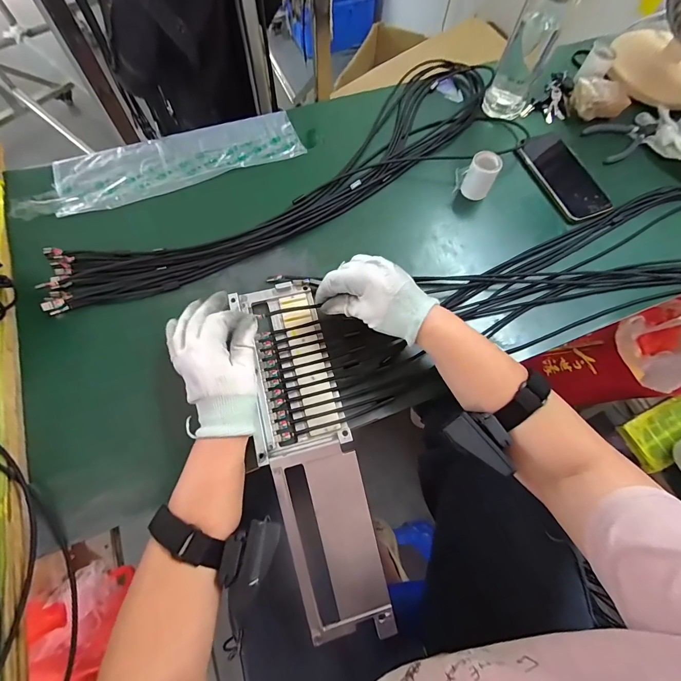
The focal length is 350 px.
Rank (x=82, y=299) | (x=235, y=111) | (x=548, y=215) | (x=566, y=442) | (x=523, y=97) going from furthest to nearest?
1. (x=235, y=111)
2. (x=523, y=97)
3. (x=548, y=215)
4. (x=82, y=299)
5. (x=566, y=442)

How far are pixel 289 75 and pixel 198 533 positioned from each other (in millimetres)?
1674

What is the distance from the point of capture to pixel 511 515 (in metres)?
0.370

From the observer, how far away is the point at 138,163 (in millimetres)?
508

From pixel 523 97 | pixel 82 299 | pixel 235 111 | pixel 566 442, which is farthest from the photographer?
pixel 235 111

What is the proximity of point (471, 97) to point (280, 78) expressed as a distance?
1.121 metres

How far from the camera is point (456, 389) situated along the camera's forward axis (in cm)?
36.7

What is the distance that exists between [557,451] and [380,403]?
6.87 inches

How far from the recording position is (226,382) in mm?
342

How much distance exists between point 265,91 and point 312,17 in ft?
1.307

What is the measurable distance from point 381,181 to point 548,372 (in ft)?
1.712

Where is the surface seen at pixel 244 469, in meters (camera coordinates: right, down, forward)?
(-0.097, 0.129, 0.355)

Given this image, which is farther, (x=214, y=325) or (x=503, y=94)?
(x=503, y=94)

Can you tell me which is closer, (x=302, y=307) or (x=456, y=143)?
(x=302, y=307)

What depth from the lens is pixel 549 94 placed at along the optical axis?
22.78 inches

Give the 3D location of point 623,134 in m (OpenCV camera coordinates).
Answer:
(0.461, -0.335, 0.576)

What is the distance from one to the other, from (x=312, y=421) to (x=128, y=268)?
0.985 ft

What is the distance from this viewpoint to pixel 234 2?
0.562 meters

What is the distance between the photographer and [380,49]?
4.787 feet

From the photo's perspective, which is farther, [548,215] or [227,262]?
[548,215]

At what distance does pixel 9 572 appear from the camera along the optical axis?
0.315 meters

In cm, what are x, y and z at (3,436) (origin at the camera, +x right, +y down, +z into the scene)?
(-33.9, 9.6, 35.6)

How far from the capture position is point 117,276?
44.1 cm
